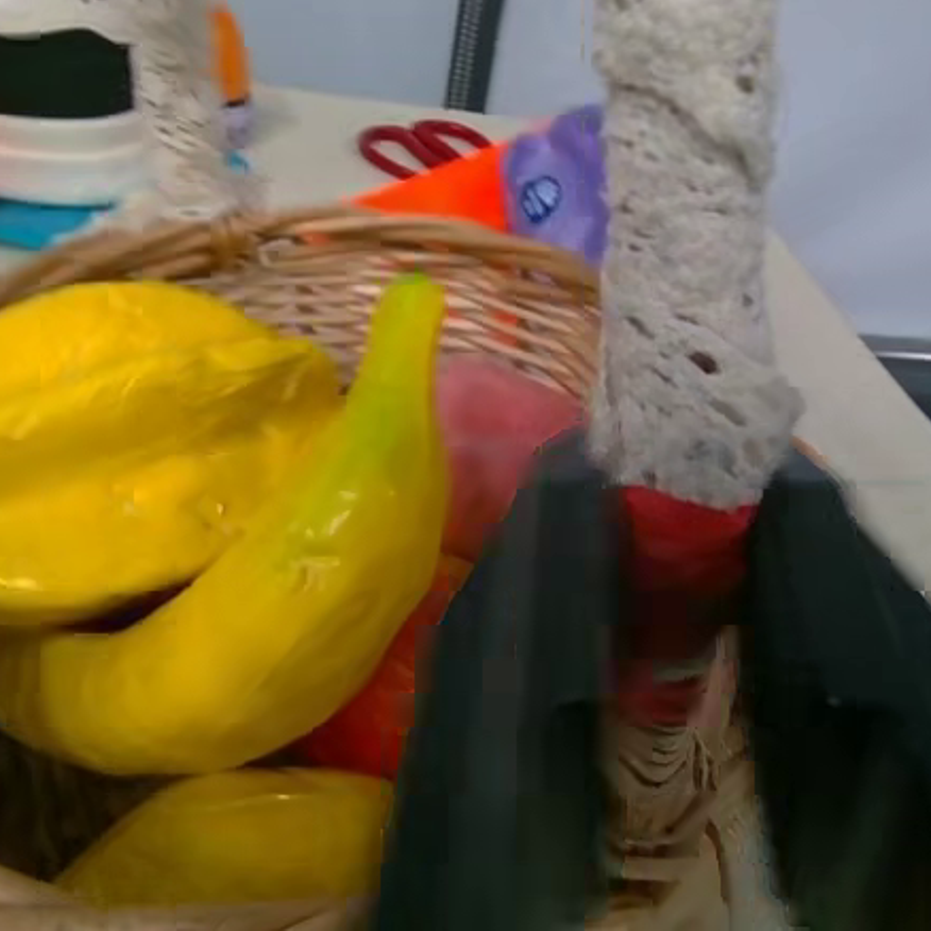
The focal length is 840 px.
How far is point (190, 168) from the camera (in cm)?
21.1
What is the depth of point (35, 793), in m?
0.168
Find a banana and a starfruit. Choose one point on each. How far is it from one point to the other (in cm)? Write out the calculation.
Banana: at (311, 572), depth ≈ 12.8 cm
Starfruit: at (96, 443), depth ≈ 14.4 cm
Offset in the image plane ≈ 4.7 cm
Depth offset = 14.4 - 12.8 = 1.6 cm
Distance = √(offset in the image plane² + depth offset²) = √(4.7² + 1.6²) = 5.0 cm
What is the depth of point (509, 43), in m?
0.776
